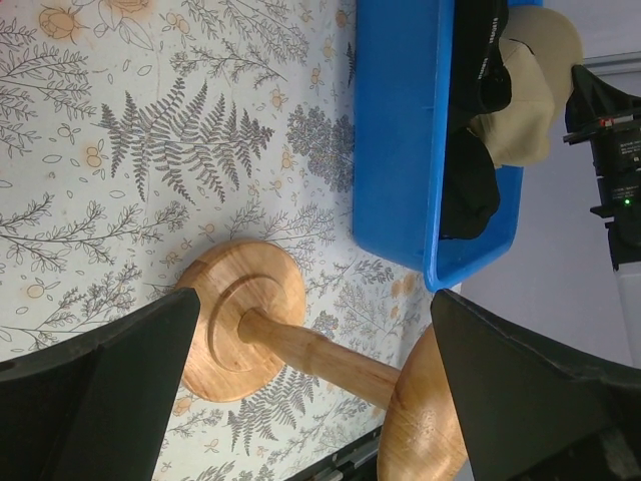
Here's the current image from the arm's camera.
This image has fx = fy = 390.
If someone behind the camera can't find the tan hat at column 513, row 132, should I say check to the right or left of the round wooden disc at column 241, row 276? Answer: Right.
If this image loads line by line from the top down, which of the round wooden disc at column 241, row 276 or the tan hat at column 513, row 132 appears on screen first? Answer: The tan hat.
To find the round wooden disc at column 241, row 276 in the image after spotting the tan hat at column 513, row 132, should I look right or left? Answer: Left.
